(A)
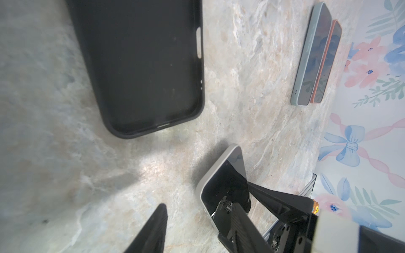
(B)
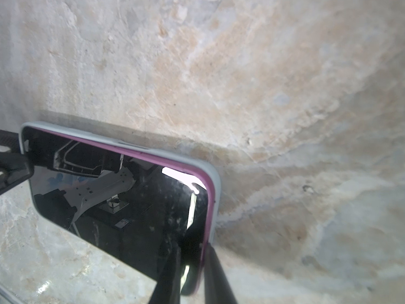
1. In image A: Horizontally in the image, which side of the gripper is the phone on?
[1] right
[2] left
[1] right
